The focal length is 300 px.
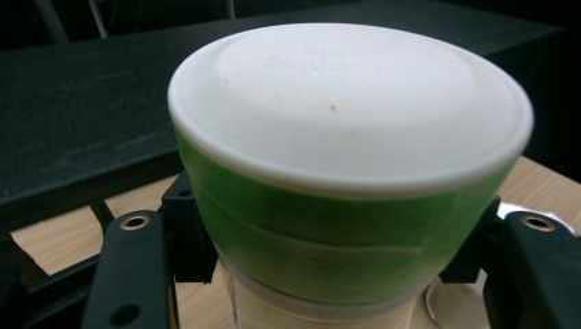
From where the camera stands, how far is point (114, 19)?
1.644 metres

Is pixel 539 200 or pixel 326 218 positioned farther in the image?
pixel 539 200

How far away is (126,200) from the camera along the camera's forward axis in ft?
1.131

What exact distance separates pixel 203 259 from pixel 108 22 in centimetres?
201.4

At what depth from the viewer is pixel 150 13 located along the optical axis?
173.0 centimetres

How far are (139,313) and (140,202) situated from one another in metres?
0.325

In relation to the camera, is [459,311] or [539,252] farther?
[459,311]

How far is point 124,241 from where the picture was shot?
0.068 meters

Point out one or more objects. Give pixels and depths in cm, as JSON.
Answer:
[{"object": "white domed lid", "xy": [350, 170], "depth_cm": 4.9}]

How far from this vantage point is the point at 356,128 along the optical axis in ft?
0.181

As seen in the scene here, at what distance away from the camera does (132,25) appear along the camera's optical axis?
1708 millimetres

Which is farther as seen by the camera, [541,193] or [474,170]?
[541,193]

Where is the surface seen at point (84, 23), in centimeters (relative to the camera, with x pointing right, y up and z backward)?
(-113.7, 77.6, -162.4)

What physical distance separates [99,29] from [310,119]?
2.002 metres

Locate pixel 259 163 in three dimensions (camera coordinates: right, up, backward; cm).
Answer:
(-0.5, 0.0, -5.0)

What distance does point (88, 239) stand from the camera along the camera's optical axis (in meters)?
0.301

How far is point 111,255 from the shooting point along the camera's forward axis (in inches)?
2.54

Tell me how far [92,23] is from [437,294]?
2.050 meters
